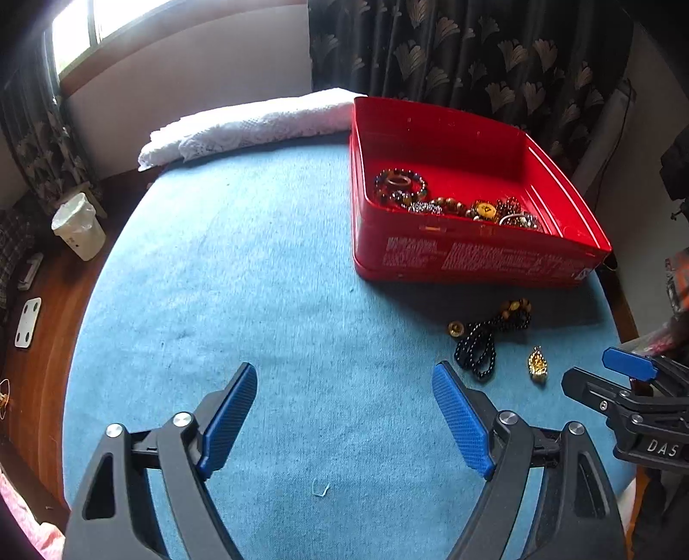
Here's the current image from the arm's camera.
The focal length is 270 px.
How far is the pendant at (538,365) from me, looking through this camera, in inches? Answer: 6.2 inches
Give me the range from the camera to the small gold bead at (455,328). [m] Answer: 0.174 meters
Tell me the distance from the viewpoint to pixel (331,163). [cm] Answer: 27.5 centimeters
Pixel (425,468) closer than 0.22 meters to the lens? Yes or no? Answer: yes
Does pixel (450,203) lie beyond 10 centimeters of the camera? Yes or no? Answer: yes
